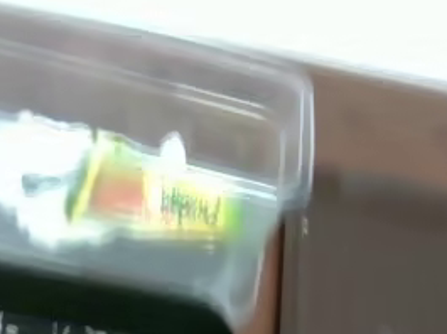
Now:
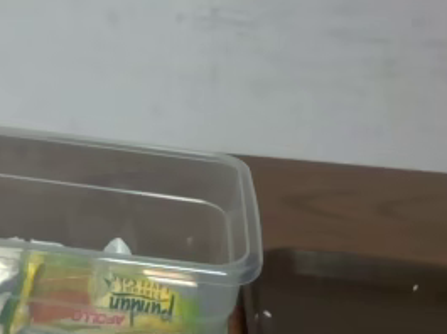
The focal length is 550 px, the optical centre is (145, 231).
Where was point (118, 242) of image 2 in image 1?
[175, 136]
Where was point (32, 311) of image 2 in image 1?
[91, 203]
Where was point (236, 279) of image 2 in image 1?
[283, 203]
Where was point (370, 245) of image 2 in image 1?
[417, 171]
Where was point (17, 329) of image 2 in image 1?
[77, 217]
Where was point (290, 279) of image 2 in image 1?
[333, 195]
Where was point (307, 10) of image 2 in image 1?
out of view
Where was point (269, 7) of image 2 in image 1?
out of view
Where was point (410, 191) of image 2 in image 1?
out of view
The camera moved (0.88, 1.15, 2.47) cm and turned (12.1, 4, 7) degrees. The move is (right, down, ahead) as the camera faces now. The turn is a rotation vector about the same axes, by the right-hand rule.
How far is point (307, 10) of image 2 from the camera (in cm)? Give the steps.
In image 1: out of view, so can't triangulate
Depth by eye ~ 54.3 cm
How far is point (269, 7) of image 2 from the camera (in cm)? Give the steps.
In image 1: out of view, so can't triangulate
Depth by eye ~ 54.3 cm
